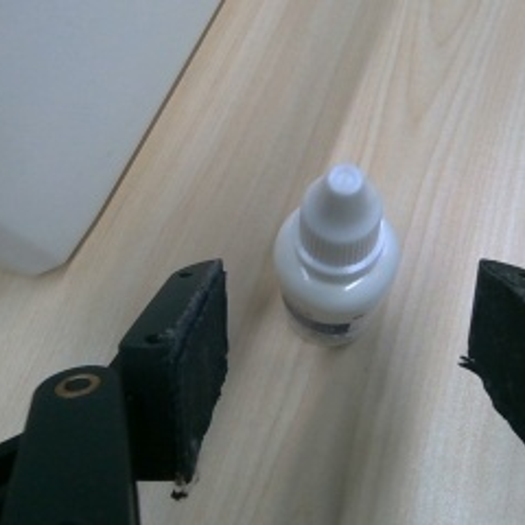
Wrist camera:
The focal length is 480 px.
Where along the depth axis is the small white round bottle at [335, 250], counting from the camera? 0.096 metres or so.
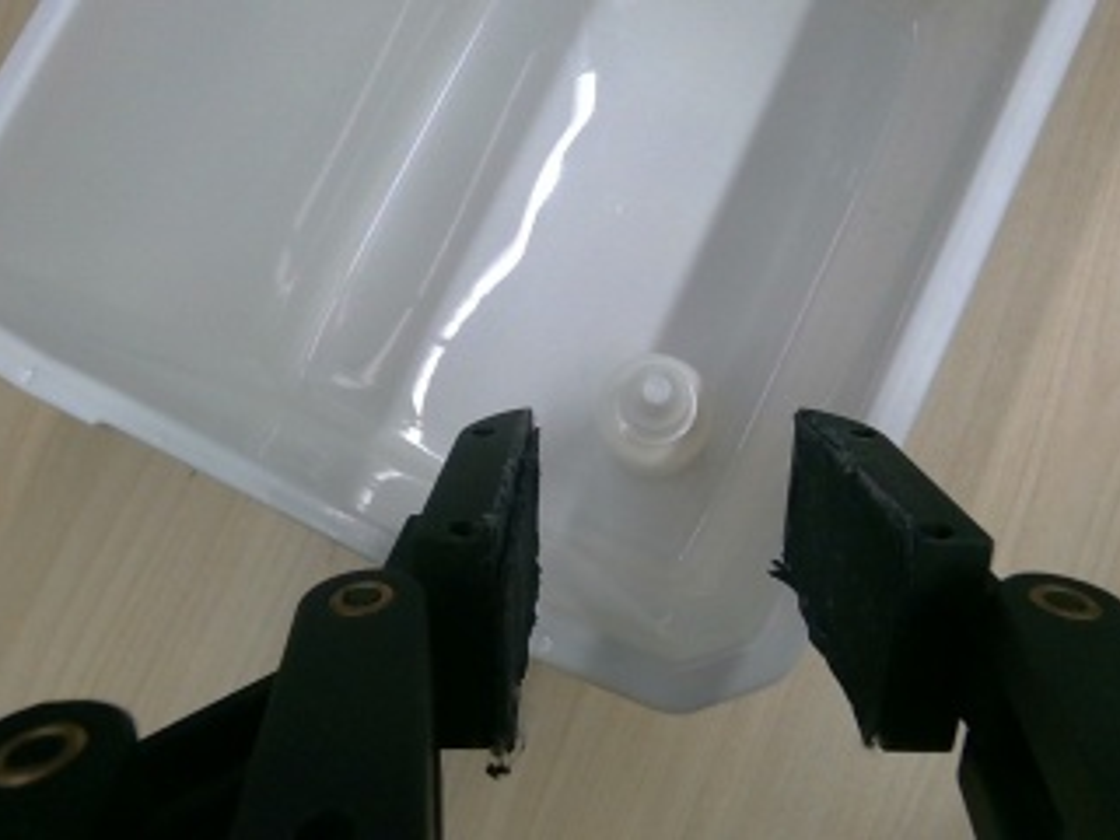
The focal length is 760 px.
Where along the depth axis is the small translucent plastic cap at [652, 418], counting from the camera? 0.254 metres or so.
